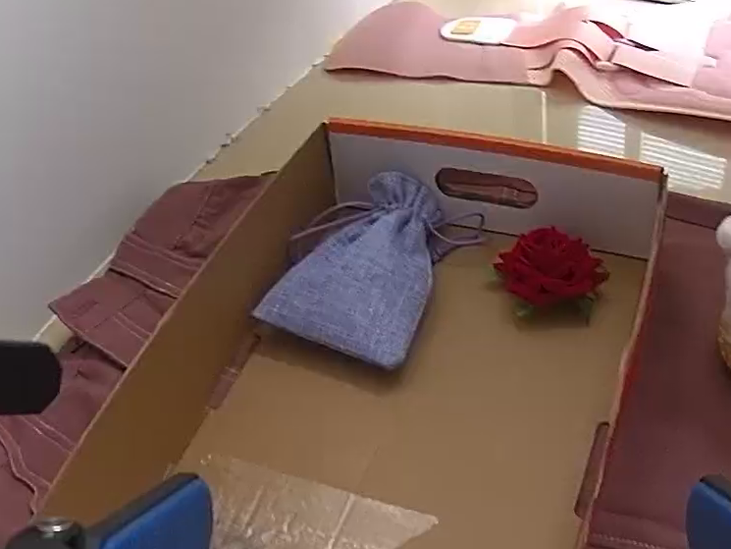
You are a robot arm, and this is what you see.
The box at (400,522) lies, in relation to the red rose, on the left side of it in the image.
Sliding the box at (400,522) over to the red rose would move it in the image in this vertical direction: up.
